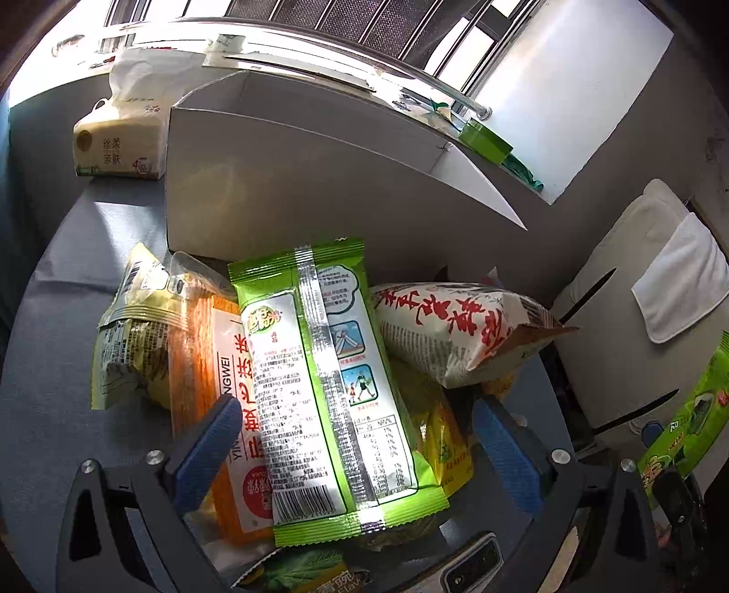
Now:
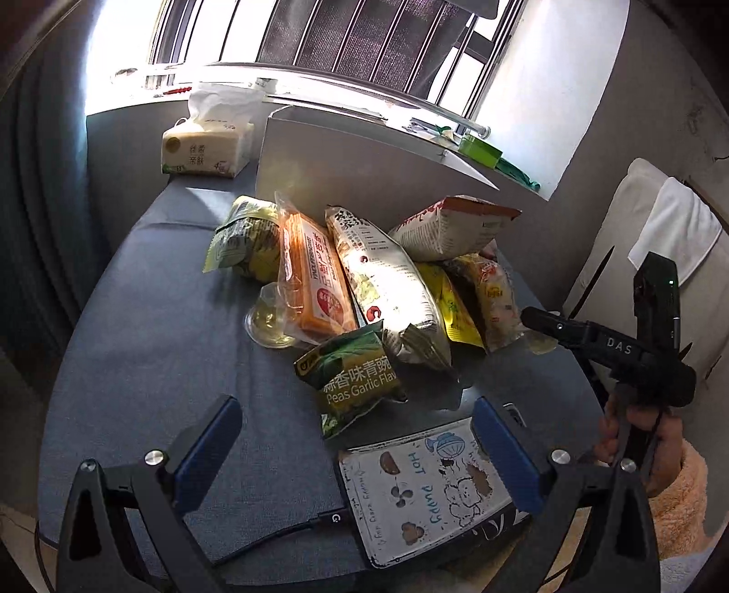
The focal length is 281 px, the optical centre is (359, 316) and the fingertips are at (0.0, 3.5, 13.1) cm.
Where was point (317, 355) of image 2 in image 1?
[258, 570]
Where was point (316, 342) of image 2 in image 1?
[249, 559]
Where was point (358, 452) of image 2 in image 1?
out of view
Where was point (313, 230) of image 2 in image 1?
[237, 329]
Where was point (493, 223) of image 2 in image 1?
[538, 351]
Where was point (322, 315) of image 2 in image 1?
[254, 523]
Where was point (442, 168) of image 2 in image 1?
[443, 187]
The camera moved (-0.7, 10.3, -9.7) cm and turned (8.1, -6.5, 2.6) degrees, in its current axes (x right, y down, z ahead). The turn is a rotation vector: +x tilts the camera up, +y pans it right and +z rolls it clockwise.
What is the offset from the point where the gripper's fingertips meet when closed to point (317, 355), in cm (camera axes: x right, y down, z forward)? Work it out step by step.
Same point in image 1: (258, 570)
Lens distortion: too large to triangulate
Depth: about 16.3 cm
Right of the camera = (x - centre x) * depth / focal length = (317 - 359) * 16.3 / 281 = -2.4 cm
Down from the camera = (y - centre y) * depth / focal length = (355 - 316) * 16.3 / 281 = 2.3 cm
Offset = (right, down, depth) - fingertips = (-2.4, 2.3, 16.3) - (0.0, 3.5, 13.1) = (-2.4, -1.2, 3.2) cm
Would the fingertips close on that exact spot? no
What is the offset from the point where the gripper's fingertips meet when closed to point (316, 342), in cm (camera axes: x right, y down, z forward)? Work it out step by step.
Same point in image 1: (249, 559)
Lens distortion: too large to triangulate
Depth: about 16.9 cm
Right of the camera = (x - centre x) * depth / focal length = (316 - 359) * 16.9 / 281 = -2.6 cm
Down from the camera = (y - centre y) * depth / focal length = (342 - 316) * 16.9 / 281 = 1.6 cm
Offset = (right, down, depth) - fingertips = (-2.6, 1.6, 16.9) - (0.0, 3.5, 13.1) = (-2.6, -1.9, 3.8) cm
Would the fingertips close on that exact spot? no
